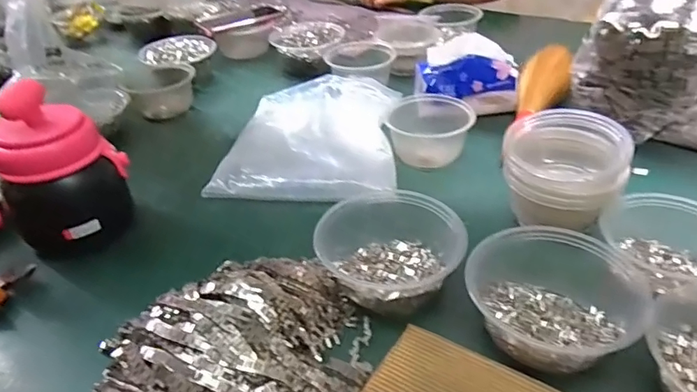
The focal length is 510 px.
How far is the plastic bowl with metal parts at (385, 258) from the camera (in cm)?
48.6
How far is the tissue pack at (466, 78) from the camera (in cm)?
74.5
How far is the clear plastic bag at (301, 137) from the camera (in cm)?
70.3
